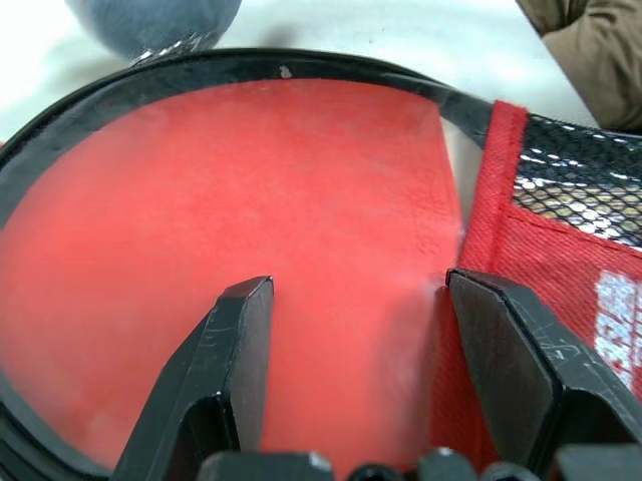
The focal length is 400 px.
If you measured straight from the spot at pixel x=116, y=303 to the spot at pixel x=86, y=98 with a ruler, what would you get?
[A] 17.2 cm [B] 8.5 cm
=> B
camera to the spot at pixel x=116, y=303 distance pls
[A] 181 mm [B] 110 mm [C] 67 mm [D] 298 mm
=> B
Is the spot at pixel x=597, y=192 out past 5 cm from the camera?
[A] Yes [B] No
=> A
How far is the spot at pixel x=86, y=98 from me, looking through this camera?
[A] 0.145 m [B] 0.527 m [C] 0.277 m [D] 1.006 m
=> A
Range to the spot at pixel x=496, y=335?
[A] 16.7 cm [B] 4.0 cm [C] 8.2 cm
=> C
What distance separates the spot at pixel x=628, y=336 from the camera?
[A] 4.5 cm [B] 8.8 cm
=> B
